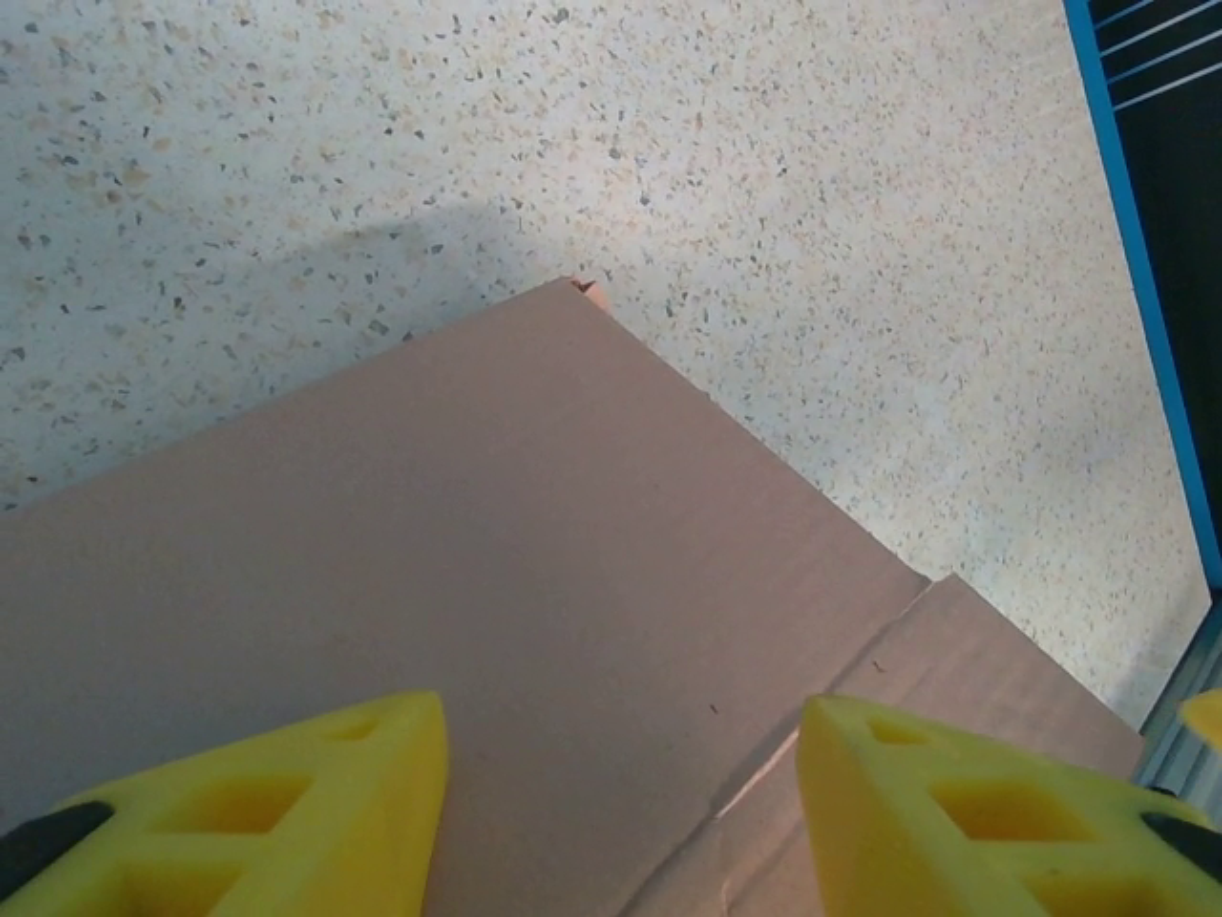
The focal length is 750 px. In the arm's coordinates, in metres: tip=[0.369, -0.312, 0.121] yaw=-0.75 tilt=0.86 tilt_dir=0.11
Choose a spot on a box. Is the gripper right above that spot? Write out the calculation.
Box: pixel (506, 516)
Going straight down, the gripper lands at: (542, 707)
Offset right in the picture ≈ 0.003 m
Offset up in the picture ≈ 0.029 m
Picture right, in the arm's axes = (cos(yaw), sin(yaw)) = (cos(-0.75), sin(-0.75)) = (0.732, -0.682)
Picture up, in the arm's axes = (-sin(yaw), cos(yaw)) = (0.682, 0.732)
Move = offset right × picture right + offset up × picture up = 0.003 × (0.732, -0.682) + 0.029 × (0.682, 0.732) = (0.022, 0.019) m
Goal = tip + move = (0.369, -0.312) + (0.022, 0.019) = (0.391, -0.293) m
Length of the move = √(0.022² + 0.019²) = 0.029 m
Lined up (within 0.02 m)? 0.029 ≥ 0.02, so no
